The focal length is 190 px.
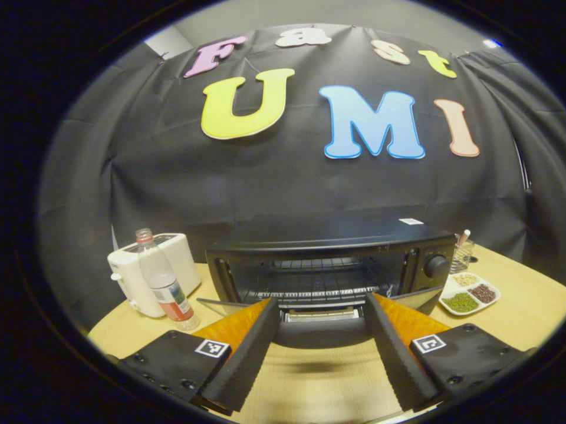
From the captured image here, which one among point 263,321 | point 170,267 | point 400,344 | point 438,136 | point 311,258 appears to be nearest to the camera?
point 400,344

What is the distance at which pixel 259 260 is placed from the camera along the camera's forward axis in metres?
0.224

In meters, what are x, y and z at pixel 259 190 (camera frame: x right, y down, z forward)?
(-0.074, -0.074, 0.570)

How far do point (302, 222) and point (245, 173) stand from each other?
321 millimetres

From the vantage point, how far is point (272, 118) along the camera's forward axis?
1.747 feet

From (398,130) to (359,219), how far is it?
0.433 meters

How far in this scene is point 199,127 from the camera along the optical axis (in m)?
0.566

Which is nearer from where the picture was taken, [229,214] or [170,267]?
[170,267]

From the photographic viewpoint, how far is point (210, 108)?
560mm

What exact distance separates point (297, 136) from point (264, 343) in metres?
0.572

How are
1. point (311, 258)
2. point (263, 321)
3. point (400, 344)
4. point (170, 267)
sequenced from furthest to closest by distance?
point (170, 267)
point (311, 258)
point (263, 321)
point (400, 344)

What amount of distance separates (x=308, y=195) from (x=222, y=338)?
0.500m

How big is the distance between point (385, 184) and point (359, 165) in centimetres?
10.6

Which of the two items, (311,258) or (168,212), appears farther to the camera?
(168,212)

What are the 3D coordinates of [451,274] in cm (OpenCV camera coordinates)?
(40.6, 17.8, 30.2)

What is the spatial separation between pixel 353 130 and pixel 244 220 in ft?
1.534

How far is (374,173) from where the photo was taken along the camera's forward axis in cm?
50.7

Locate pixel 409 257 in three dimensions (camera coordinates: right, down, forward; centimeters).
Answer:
(16.1, 6.8, 19.7)

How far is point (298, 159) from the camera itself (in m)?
0.542

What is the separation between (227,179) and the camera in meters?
0.578

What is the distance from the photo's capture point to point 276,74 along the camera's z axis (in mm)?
521

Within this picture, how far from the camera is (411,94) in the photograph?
45.9 centimetres

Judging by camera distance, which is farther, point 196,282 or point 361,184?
point 361,184
